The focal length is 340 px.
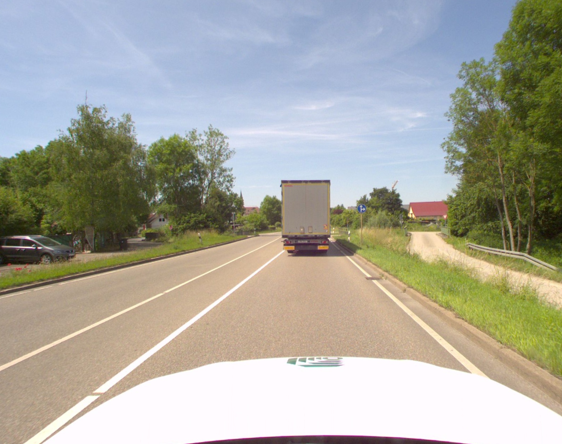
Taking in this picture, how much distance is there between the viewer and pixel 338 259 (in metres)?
16.3

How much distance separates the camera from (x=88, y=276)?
1189 cm

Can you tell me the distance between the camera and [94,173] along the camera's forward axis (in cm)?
3095

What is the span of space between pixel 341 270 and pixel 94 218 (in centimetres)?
2585

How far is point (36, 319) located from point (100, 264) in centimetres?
793

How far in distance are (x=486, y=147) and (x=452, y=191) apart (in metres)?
16.0

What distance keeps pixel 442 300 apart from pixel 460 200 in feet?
111

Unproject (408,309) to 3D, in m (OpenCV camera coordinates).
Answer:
(2.34, 1.58, 6.08)

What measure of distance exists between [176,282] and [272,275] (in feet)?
9.35

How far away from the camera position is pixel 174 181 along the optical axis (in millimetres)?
46214

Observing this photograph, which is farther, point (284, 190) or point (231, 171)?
point (231, 171)

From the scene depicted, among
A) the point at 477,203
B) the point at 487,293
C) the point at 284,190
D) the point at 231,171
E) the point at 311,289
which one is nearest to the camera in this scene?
the point at 487,293

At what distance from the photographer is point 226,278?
10.5 meters

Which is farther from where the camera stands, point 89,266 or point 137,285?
point 89,266

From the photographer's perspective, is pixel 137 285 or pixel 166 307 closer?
pixel 166 307

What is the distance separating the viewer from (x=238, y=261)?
1555 cm

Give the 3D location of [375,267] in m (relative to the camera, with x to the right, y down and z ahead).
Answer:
(3.31, 1.55, 11.64)

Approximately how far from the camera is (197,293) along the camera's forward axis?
8261mm

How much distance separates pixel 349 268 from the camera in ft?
40.5

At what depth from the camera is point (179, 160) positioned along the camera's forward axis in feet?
155

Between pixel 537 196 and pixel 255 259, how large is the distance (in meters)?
21.6

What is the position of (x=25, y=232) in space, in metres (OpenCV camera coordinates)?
(-17.67, 0.76, 25.64)

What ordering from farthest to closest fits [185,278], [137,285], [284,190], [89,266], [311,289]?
[284,190], [89,266], [185,278], [137,285], [311,289]
